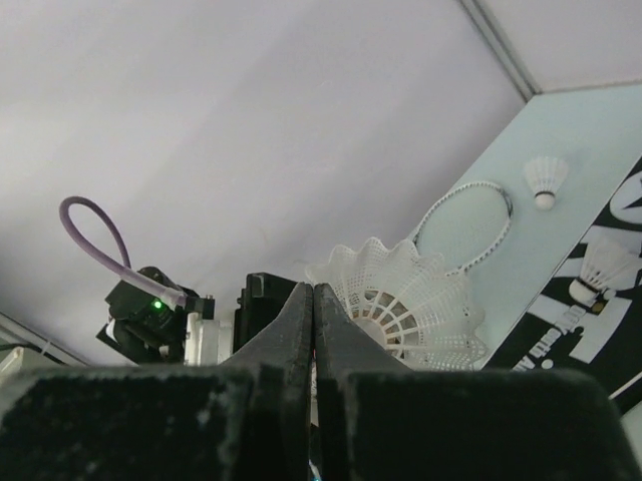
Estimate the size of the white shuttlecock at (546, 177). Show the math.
Physical size ≈ 8.2 cm
Opposite edges: (546, 156), (546, 209)
Size in the image = 209 − 156 = 53 px
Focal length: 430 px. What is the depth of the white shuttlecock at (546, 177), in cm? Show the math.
Depth = focal length × physical size ÷ size in the image = 430 × 8.2 ÷ 53 = 66.5 cm
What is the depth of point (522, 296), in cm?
57.5
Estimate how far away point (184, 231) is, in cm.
80.3
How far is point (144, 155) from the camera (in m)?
0.749
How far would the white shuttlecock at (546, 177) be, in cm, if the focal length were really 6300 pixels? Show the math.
Depth = focal length × physical size ÷ size in the image = 6300 × 8.2 ÷ 53 = 974.7 cm
